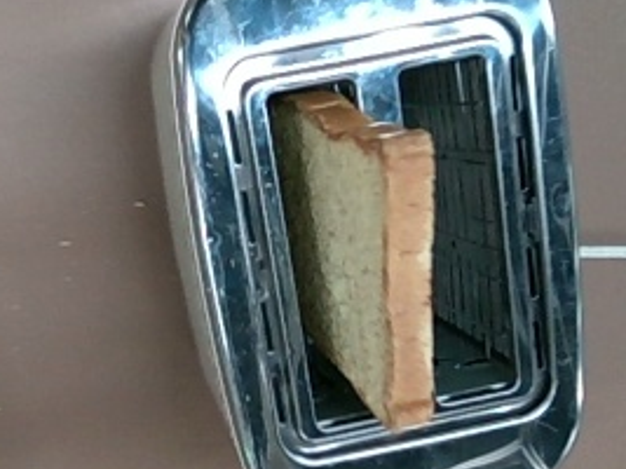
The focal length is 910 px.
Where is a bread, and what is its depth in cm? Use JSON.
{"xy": [355, 174], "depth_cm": 32.3}
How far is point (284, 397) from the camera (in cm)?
37.4
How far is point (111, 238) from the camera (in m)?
0.531
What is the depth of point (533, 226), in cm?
36.7
